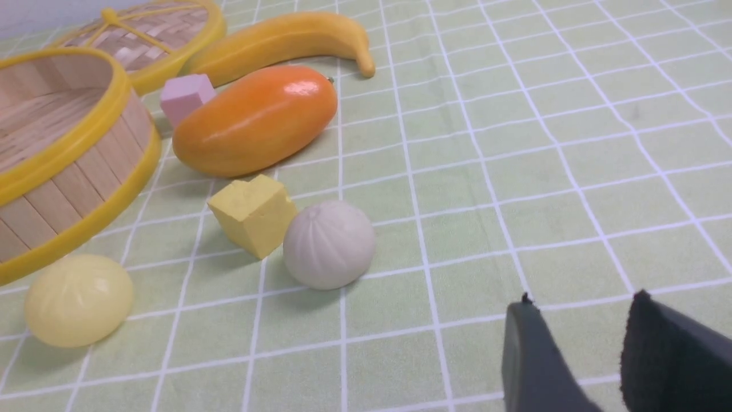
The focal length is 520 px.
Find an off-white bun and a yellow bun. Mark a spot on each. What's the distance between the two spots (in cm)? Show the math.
Off-white bun: at (329, 245), depth ≈ 27.0 cm
Yellow bun: at (80, 292), depth ≈ 27.9 cm
Gap across the image ≈ 13.6 cm
Depth gap = 27.9 - 27.0 = 0.9 cm
Total distance = sqrt(gap across the image^2 + depth gap^2) = sqrt(13.6^2 + 0.9^2) = 13.6 cm
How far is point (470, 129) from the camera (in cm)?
37.5
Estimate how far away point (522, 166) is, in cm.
33.5
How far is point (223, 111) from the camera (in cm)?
36.1
